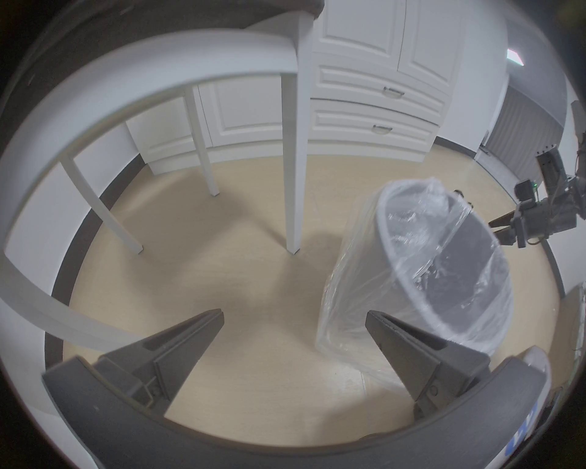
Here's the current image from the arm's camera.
the surface at (160, 239) z distance from camera: 415 millimetres
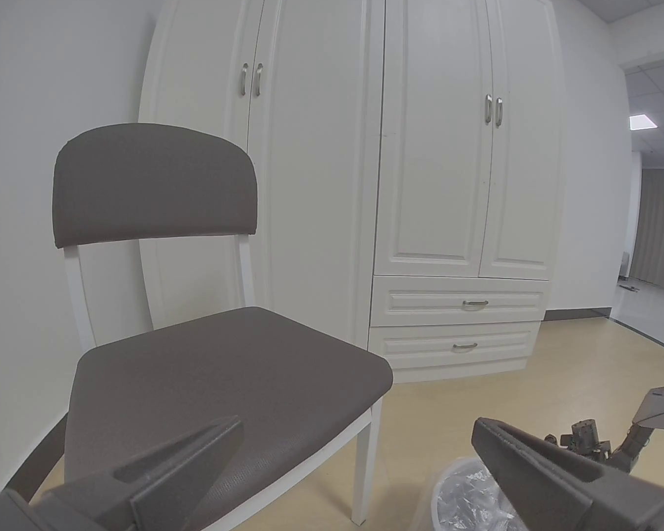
the surface at (353, 513) z distance from camera: 383 millimetres
